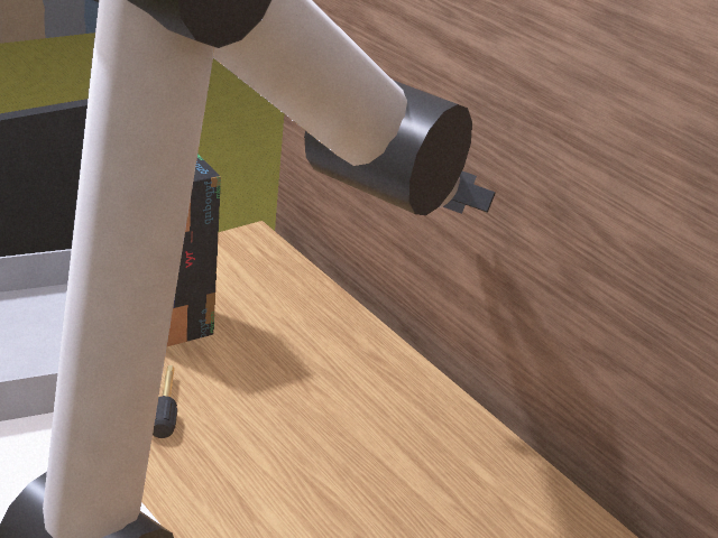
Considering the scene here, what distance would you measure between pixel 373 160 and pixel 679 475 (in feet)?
1.484

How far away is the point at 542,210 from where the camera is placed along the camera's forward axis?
101.6 centimetres

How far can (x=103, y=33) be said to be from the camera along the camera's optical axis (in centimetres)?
58.7

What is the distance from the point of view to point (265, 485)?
98.2cm

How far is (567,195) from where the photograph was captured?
3.231 feet

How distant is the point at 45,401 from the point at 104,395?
0.381 m

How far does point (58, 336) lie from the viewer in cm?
113.3

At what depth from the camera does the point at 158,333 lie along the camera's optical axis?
2.216 ft

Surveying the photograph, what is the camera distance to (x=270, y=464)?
1.007 m

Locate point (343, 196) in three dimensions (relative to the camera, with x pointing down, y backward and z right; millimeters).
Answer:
(-93, -1289, -20)

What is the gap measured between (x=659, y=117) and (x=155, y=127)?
475 mm

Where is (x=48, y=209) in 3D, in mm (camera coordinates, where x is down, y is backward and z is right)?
(-88, -1460, -453)

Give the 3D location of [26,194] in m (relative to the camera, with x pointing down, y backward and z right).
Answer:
(-0.106, -1.425, -0.474)

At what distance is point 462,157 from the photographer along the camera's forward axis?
817mm

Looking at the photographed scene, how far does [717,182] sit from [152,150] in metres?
0.490

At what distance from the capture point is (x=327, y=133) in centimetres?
72.8

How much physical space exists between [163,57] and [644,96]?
1.554 ft
